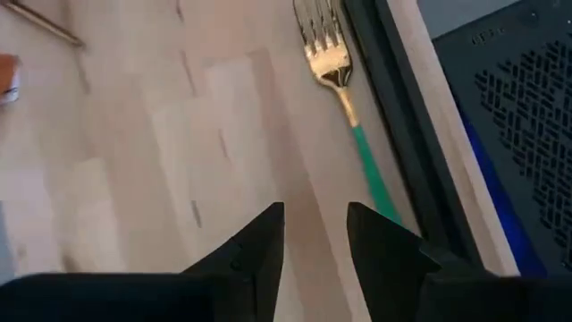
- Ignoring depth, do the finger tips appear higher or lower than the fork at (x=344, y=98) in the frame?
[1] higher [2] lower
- 2
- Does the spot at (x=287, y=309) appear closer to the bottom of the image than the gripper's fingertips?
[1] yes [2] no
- 1
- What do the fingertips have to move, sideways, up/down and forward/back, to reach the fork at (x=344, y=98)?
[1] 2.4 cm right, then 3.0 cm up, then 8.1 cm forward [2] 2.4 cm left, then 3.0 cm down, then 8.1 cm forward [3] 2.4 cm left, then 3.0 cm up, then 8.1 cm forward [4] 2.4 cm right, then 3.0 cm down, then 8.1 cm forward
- 1
